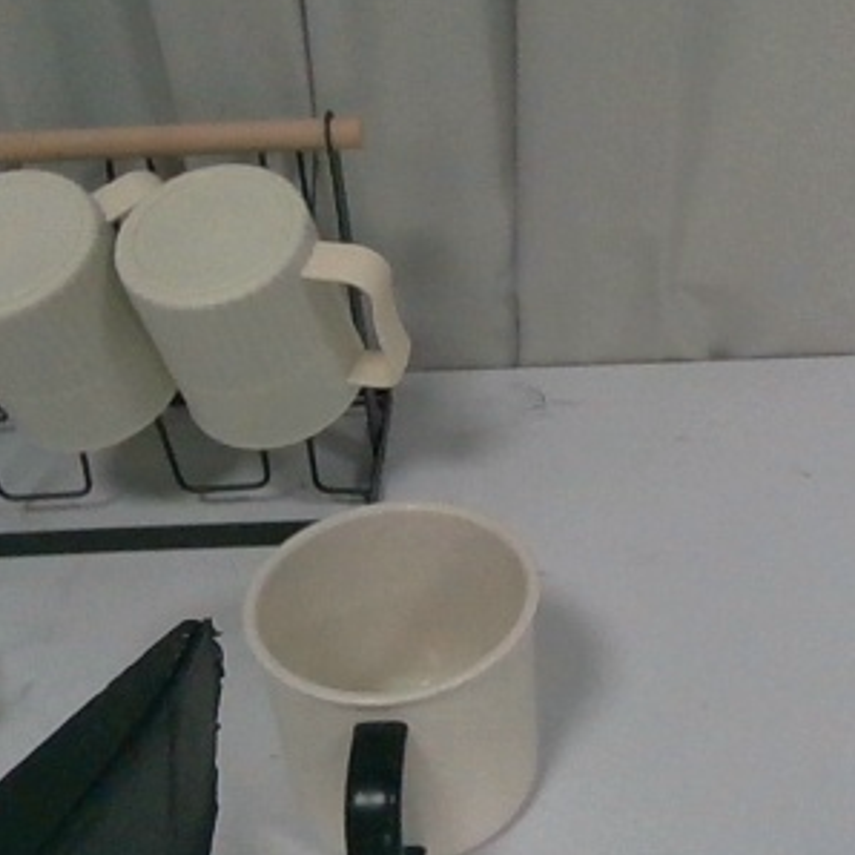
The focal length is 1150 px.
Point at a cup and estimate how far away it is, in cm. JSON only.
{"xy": [388, 621], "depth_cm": 43.1}
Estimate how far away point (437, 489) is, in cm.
55.8
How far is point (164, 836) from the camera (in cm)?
8.6
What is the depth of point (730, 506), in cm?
54.0
